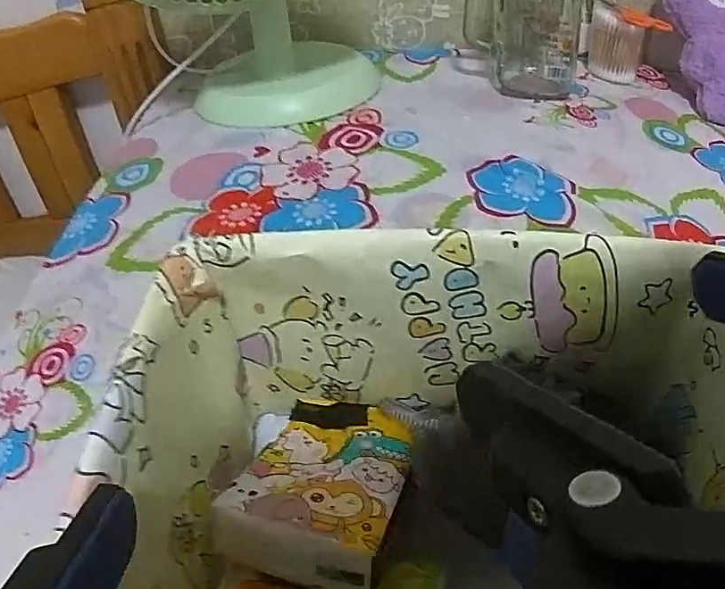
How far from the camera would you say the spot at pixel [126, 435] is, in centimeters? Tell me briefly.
Close to 12.6 cm.
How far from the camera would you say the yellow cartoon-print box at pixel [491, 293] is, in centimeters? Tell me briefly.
Close to 17.4 cm.
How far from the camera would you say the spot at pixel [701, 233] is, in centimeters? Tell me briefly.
Close to 32.1 cm.
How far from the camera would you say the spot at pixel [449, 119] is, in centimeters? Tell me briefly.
Close to 43.5 cm.
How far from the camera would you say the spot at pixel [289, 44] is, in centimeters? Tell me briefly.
Close to 46.0 cm.
